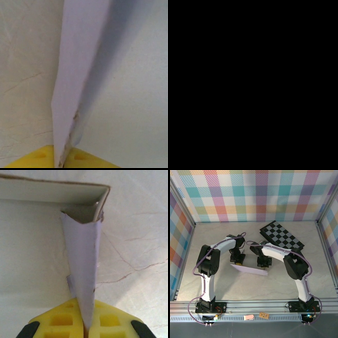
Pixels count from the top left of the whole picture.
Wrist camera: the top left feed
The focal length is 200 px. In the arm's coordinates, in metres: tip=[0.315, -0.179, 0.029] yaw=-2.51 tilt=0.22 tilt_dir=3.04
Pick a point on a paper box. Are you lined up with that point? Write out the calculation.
Paper box: pixel (85, 35)
Where the gripper would land: (56, 136)
Gap right in the picture ≈ 0.007 m
Gap up in the picture ≈ 0.059 m
Picture right, in the arm's axes = (cos(yaw), sin(yaw)) = (cos(-2.51), sin(-2.51)) = (-0.807, -0.590)
Picture up, in the arm's axes = (-sin(yaw), cos(yaw)) = (0.590, -0.807)
Move = gap right × picture right + gap up × picture up = 0.007 × (-0.807, -0.590) + 0.059 × (0.590, -0.807) = (0.029, -0.052) m
Target = tip + move = (0.315, -0.179) + (0.029, -0.052) = (0.344, -0.231) m
Length of the move = √(0.029² + (-0.052)²) = 0.060 m
Lined up (within 0.02 m)? 0.060 ≥ 0.02, so no
